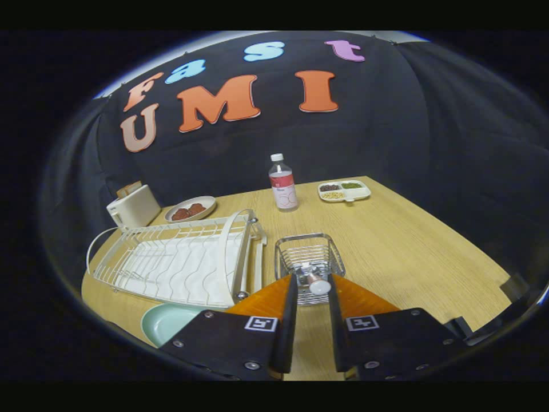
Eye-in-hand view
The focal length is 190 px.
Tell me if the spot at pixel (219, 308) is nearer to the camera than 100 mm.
No.
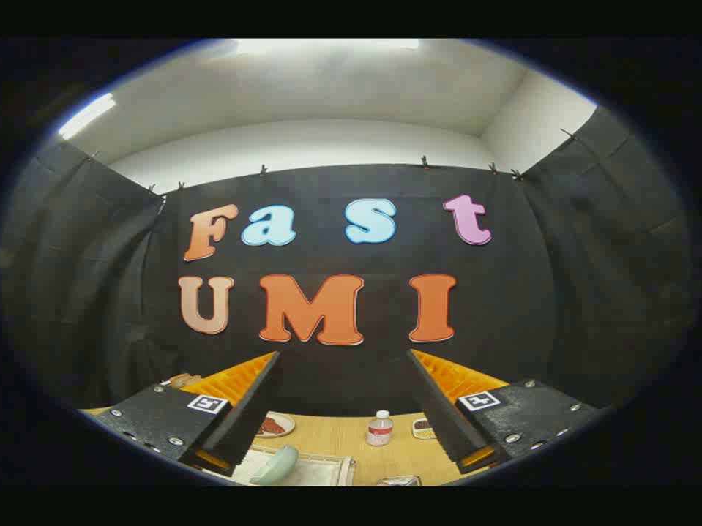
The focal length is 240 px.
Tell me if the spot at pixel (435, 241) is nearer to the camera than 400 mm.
No.
